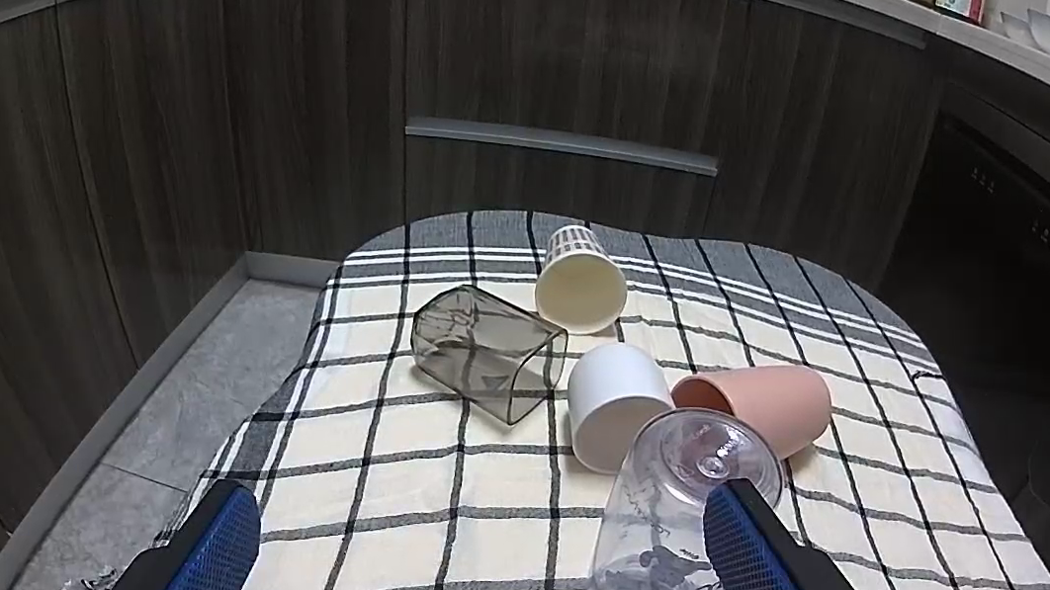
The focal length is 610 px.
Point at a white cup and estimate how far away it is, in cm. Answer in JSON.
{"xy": [618, 407], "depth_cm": 35.1}
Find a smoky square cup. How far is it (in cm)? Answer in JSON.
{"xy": [484, 353], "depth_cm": 39.6}
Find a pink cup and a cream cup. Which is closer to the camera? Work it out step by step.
Pink cup: at (761, 407), depth: about 34.5 cm
Cream cup: at (578, 284), depth: about 48.6 cm
Depths: 34.5 < 48.6
Closer to the camera: pink cup
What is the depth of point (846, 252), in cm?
108.3
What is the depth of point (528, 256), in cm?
60.6
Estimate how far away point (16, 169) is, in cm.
62.2
